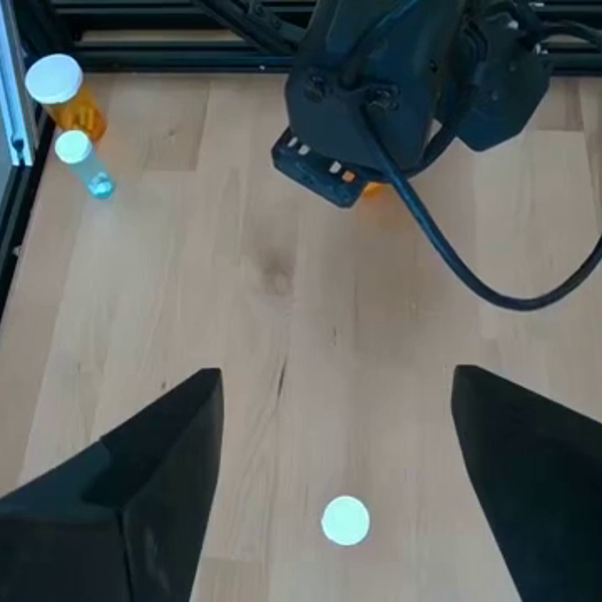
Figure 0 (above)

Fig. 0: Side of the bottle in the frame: left.
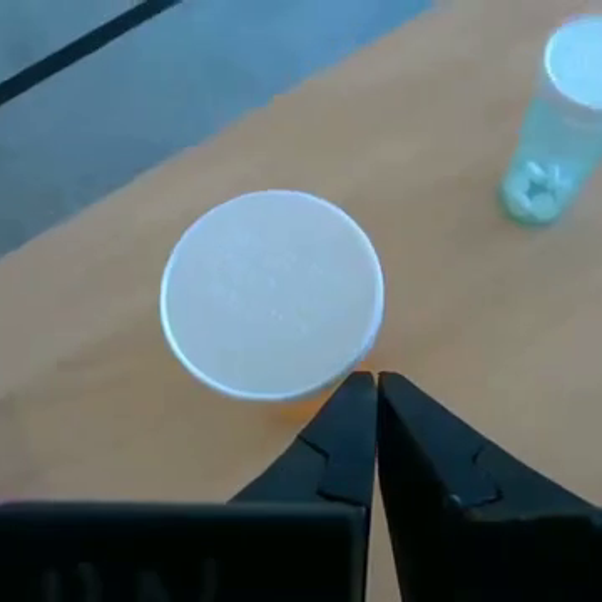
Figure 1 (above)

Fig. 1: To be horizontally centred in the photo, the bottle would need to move left.
